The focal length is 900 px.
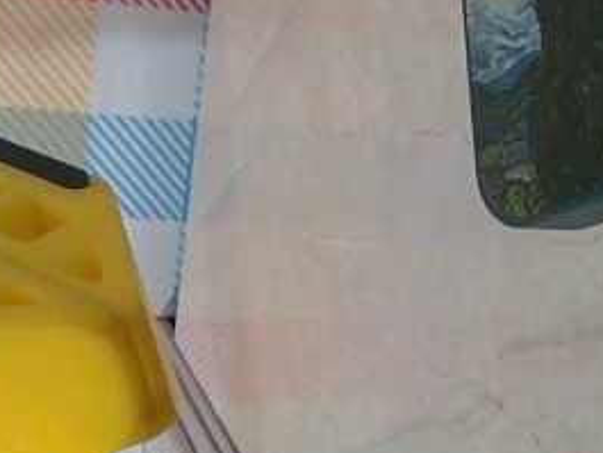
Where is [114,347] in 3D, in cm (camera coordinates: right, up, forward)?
(-2.0, -1.3, 9.2)

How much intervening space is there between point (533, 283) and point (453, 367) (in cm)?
5.5

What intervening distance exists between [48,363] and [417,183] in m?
0.289

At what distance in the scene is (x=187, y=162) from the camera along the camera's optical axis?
29.61 inches

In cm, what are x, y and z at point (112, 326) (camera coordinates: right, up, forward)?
(-2.0, -1.0, 9.2)

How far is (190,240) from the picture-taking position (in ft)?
2.277

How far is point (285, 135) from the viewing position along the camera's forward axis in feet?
1.674

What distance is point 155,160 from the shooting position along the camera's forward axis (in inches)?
29.09

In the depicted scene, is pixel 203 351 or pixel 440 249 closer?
pixel 440 249

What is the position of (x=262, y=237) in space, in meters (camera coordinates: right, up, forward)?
(-0.024, -0.007, 0.536)

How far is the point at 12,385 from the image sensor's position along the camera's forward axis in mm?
91

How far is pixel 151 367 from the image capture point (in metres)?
0.094

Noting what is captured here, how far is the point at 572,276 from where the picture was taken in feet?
0.920

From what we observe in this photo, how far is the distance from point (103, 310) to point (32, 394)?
1.2cm

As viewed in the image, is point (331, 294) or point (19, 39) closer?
point (331, 294)

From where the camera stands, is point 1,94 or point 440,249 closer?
point 440,249

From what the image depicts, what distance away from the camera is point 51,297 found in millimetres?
94

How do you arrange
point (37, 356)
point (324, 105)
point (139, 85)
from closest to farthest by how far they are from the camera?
point (37, 356), point (324, 105), point (139, 85)

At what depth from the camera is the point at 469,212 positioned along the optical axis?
332 millimetres

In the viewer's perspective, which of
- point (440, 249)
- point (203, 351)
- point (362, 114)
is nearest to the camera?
point (440, 249)

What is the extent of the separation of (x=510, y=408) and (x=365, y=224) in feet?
0.427

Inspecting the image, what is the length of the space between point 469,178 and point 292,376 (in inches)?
7.49

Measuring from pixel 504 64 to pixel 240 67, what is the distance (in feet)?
1.377
